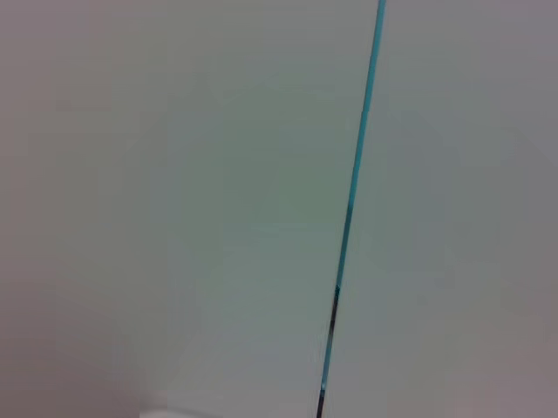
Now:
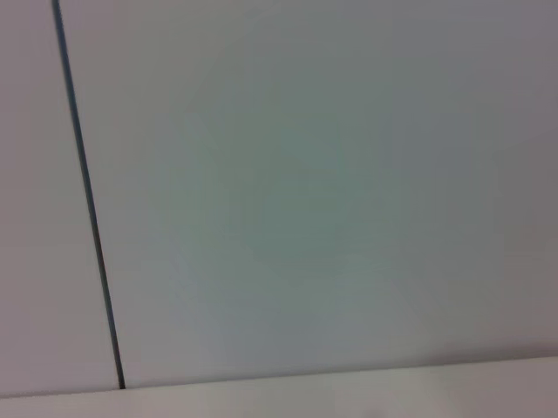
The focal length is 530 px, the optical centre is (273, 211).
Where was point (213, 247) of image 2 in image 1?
[433, 342]
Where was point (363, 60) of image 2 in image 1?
out of view
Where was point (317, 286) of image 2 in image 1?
[524, 404]
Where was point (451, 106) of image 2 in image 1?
out of view
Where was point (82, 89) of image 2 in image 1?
[363, 192]
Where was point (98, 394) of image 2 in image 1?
out of view
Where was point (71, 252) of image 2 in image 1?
[314, 316]
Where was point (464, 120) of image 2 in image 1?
out of view
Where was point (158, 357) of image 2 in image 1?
out of view
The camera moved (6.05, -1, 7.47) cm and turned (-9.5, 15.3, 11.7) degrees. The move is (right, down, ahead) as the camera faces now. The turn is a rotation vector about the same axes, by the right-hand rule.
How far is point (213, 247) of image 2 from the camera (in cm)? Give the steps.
In image 1: (433, 342)
Lens distortion: small
With the camera's turn undone = (433, 342) rotated by (9.5, -15.3, -11.7) degrees = (298, 229)
Parallax in x = 298 - 213 = 85 px
Pixels from centre = 298 - 273 = 25 px
Depth = (focal length · move right - pixels from centre · move ahead) / parallax = (530 · 6.05 - 25 · 7.47) / 85 = (3206.5 - 186.75) / 85 = 3019.75 / 85 = 35.5 cm
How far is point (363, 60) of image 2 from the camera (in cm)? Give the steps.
In image 1: out of view, so can't triangulate
Depth by eye ≈ 31.4 cm
